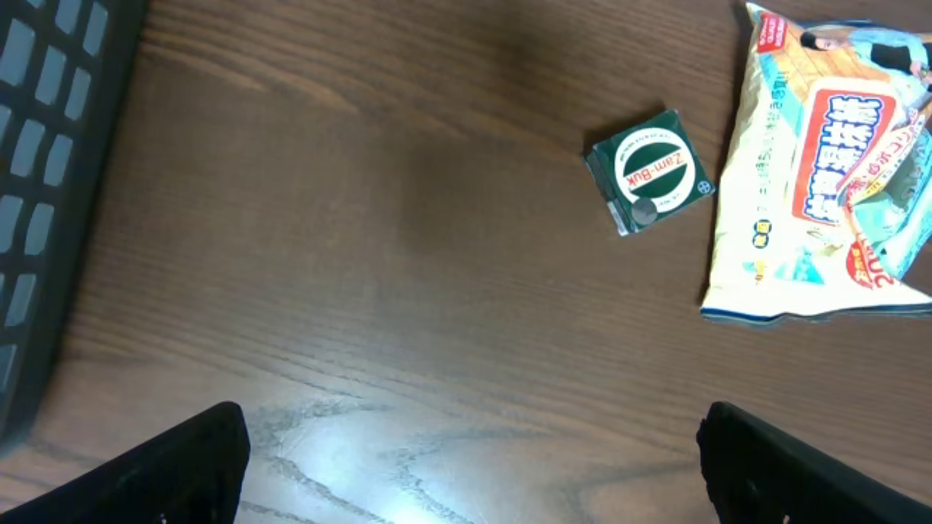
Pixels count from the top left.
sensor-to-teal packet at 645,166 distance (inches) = 12.0
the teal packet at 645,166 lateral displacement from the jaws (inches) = right by 4.5
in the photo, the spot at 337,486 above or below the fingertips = below
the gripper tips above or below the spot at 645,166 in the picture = below
